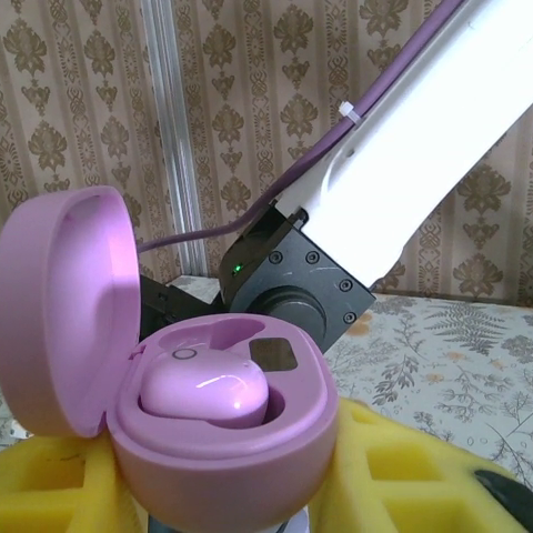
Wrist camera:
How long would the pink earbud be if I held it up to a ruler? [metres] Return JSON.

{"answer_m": 0.021}

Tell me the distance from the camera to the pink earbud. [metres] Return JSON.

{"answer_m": 0.066}

